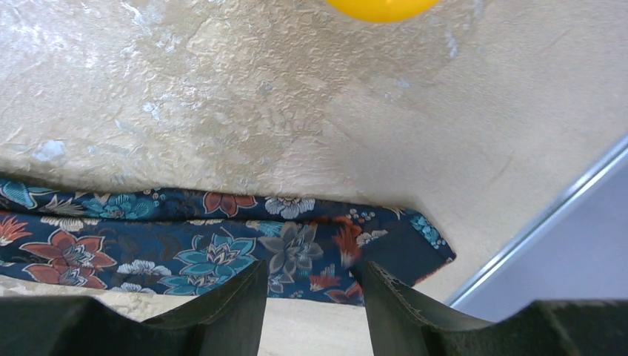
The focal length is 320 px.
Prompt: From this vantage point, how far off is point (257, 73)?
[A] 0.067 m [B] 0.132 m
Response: B

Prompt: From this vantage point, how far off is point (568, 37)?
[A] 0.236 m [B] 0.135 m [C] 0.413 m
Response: B

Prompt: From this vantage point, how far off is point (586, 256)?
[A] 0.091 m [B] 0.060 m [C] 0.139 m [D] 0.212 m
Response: D

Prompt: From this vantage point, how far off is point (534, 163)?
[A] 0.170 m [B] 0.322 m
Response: A

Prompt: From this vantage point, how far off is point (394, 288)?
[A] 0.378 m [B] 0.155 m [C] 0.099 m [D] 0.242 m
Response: C

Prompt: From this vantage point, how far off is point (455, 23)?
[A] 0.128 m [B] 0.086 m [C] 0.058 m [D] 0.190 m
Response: A

